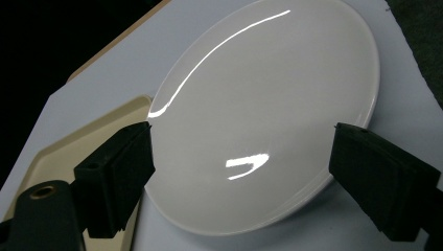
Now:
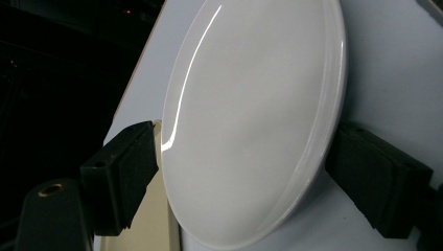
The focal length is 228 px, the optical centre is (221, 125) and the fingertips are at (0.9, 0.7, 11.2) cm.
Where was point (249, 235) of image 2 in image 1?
[241, 227]
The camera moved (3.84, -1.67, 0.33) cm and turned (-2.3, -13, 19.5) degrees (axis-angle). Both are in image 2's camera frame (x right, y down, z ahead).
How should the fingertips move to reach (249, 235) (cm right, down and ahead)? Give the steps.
Match in image 1: (241, 227)
Lens distortion: small
With the camera's turn undone = (241, 227) rotated by (2.3, 13, -19.5) degrees = (327, 200)
Parallax in x = 327 - 249 = 78 px
Pixels from centre = 327 - 221 = 106 px
Depth = (focal length × move right - pixels from centre × move ahead) / parallax = (228 × 3.84 - 106 × 0.33) / 78 = (875.52 - 34.98) / 78 = 840.54 / 78 = 10.8 cm
Right of the camera = (x - centre x) × depth / focal length = (249 - 221) × 10.8 / 228 = 1.3 cm
Down from the camera = (y - centre y) × depth / focal length = (235 - 125) × 10.8 / 228 = 5.2 cm
From the fingertips = (right, down, depth) - fingertips = (1.3, 5.2, 10.8) - (0.9, 0.7, 11.2) = (0.4, 4.5, -0.4) cm
If I closed now, would that point be between the fingertips? no
